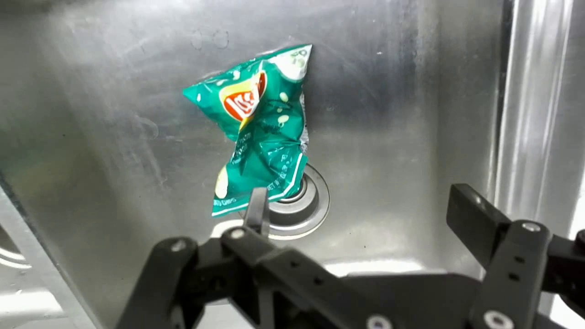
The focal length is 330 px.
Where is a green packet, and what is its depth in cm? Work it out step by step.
Position in the image: (269, 123)
Edges: (245, 61), (279, 200)
Apparent size = √((279 - 245)² + (200 - 61)²) = 143 px
Actual size ≈ 13.2 cm
Depth = focal length · actual size / apparent size = 330 · 13.2 / 143 = 30.5 cm
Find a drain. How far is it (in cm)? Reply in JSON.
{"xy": [306, 219], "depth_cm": 41.8}
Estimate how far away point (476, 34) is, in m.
0.218
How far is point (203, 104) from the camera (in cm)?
30.8
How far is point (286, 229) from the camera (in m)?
0.427
